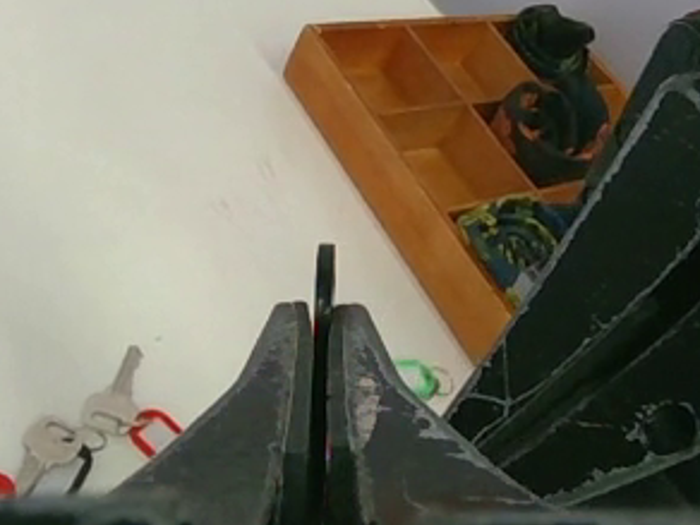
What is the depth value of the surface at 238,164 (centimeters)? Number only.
59.8
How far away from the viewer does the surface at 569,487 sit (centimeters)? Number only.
16.0
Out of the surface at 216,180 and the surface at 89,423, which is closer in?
surface at 89,423
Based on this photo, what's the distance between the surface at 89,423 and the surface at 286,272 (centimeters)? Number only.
15.7
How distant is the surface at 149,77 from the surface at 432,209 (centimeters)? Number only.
21.0
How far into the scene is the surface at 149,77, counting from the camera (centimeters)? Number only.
61.6
